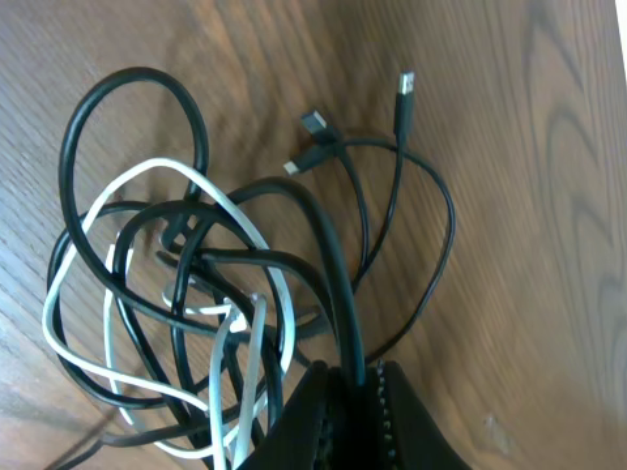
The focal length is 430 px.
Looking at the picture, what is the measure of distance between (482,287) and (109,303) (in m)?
0.306

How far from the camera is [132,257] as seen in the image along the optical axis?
257 mm

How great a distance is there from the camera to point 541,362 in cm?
46.3

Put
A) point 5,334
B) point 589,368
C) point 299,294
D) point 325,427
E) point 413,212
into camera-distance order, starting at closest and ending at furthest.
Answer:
point 325,427 < point 5,334 < point 299,294 < point 413,212 < point 589,368

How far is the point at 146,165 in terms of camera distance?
243mm

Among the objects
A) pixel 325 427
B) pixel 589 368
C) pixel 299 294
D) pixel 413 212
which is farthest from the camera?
pixel 589 368

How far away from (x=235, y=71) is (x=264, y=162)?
0.055 meters

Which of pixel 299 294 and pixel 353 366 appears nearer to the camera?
pixel 353 366

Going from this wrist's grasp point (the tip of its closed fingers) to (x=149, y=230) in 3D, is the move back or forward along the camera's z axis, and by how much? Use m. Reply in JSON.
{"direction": "forward", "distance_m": 0.160}

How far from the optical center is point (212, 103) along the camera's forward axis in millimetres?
251

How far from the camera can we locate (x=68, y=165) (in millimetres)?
217

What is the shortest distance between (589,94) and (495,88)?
0.126m

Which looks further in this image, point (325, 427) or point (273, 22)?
point (273, 22)

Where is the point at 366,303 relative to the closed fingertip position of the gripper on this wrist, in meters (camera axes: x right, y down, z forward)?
(0.034, 0.021, 0.240)

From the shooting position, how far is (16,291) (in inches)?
9.39

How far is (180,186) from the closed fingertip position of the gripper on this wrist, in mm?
193

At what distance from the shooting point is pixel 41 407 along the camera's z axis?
259 mm

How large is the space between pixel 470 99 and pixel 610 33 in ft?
0.591

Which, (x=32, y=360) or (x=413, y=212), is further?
(x=413, y=212)

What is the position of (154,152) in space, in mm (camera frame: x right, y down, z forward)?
(-88, -46, 246)

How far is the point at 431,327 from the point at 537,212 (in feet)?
0.503

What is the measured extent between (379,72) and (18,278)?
0.245 m

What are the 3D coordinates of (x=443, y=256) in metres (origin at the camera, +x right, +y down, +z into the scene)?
(0.111, 0.018, 0.353)

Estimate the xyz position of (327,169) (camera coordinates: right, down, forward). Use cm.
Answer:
(1.0, -4.5, 29.0)

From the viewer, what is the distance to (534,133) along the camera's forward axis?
1.184ft

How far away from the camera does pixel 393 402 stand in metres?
0.071

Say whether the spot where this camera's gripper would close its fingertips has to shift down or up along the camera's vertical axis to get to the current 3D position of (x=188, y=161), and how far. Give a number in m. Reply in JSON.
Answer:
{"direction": "up", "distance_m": 0.077}
